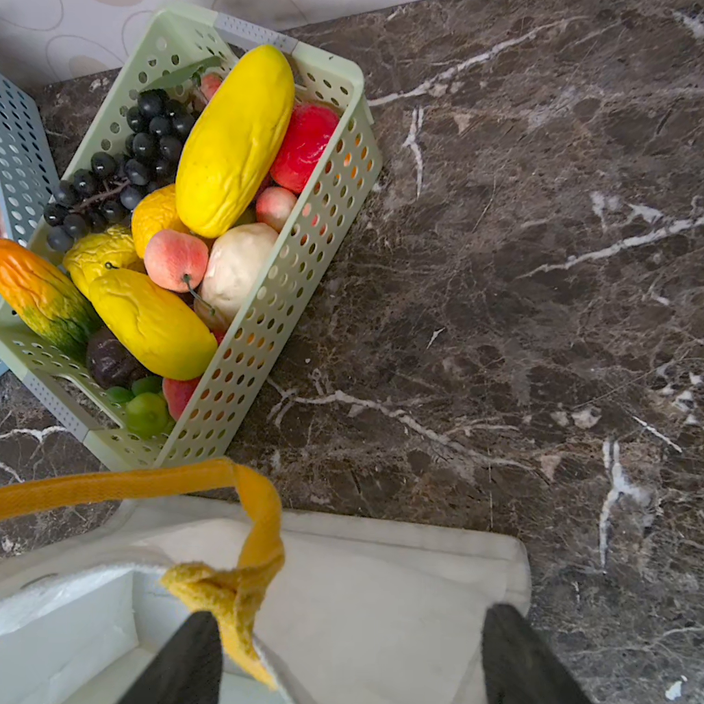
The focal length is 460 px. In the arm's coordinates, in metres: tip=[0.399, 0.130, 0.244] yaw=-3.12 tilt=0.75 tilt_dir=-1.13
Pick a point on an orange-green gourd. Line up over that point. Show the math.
Orange-green gourd: pixel (37, 294)
Going straight down, the gripper lands at: (471, 519)
Offset right in the image ≈ -0.297 m
Offset up in the image ≈ 0.152 m
Image right, in the arm's axes = (cos(yaw), sin(yaw)) = (cos(-3.12), sin(-3.12)) = (-1.000, -0.022)
Image up, in the arm's axes = (-sin(yaw), cos(yaw)) = (0.022, -1.000)
Move = offset right × image right + offset up × image up = -0.297 × (-1.000, -0.022) + 0.152 × (0.022, -1.000) = (0.300, -0.145) m
Goal = tip + move = (0.399, 0.130) + (0.300, -0.145) = (0.699, -0.015) m
Length of the move = √(0.300² + (-0.145)²) = 0.333 m
Already lined up (within 0.02 m)? 0.333 ≥ 0.02, so no
